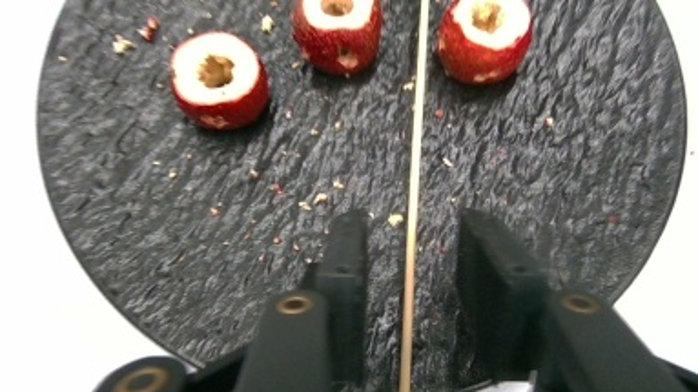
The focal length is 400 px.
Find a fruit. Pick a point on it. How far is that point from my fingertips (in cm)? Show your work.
Where the fingertips would meet: pixel (407, 245), depth ≈ 11.4 cm
Fruit: pixel (219, 77), depth ≈ 12.8 cm
Forward = object depth − fingertip depth = 12.8 − 11.4 = 1.4 cm
Right of the fingertips ≈ -6.0 cm
Down from the fingertips ≈ -5.3 cm
Total distance = √(forward² + right² + down²) = √(1.4² + (-6.0)² + (-5.3)²) = 8.1 cm
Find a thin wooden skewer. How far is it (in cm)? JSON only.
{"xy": [407, 330], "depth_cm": 11.2}
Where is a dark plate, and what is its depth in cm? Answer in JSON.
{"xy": [174, 223], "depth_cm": 12.1}
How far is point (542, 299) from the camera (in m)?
0.070
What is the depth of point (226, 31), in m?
0.144
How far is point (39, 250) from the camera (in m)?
0.134
